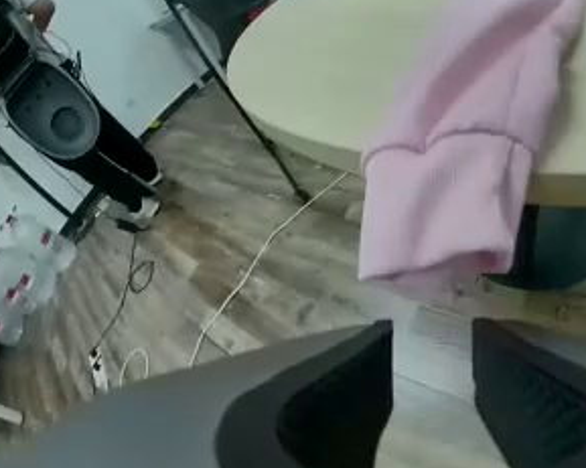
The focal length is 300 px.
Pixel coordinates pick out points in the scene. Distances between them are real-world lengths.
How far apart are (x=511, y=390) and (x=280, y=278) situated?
1.092 metres

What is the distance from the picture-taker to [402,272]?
0.407 feet

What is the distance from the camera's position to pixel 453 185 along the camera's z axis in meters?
0.115

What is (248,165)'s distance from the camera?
1.673 m

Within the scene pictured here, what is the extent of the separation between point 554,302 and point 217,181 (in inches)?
63.85

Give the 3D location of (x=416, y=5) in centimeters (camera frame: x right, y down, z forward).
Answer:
(10.9, -23.8, 24.3)

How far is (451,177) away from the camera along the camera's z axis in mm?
116

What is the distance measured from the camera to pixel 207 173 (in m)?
1.840

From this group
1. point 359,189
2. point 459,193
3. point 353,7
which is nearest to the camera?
point 459,193

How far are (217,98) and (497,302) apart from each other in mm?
2524

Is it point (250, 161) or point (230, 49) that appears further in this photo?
point (250, 161)

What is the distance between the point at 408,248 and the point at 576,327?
78.9 centimetres

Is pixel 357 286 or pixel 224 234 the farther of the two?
pixel 224 234

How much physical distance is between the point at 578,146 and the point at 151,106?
10.235 ft

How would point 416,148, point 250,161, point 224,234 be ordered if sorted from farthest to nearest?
1. point 250,161
2. point 224,234
3. point 416,148

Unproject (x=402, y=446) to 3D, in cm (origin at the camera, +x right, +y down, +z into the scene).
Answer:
(22.0, 54.2, 68.2)

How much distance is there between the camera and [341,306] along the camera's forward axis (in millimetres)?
964

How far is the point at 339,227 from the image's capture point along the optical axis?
1125 millimetres

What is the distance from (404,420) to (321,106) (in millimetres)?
794

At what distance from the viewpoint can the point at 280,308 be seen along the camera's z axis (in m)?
1.085

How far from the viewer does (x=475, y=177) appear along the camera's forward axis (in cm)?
10.8

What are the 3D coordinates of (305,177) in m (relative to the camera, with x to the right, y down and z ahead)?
(0.047, -0.247, 1.372)

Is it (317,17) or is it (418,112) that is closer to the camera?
(418,112)
